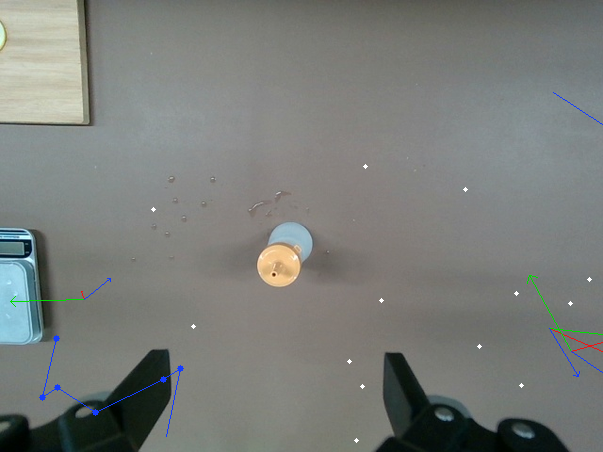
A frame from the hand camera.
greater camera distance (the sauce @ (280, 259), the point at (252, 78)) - The point at (252, 78)
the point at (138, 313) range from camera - 638 mm
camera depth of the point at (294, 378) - 638 mm
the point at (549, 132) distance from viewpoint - 557 mm
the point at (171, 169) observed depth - 599 mm
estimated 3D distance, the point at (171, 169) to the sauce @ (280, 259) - 282 mm
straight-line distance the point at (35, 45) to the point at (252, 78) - 343 mm
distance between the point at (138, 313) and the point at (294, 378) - 296 mm
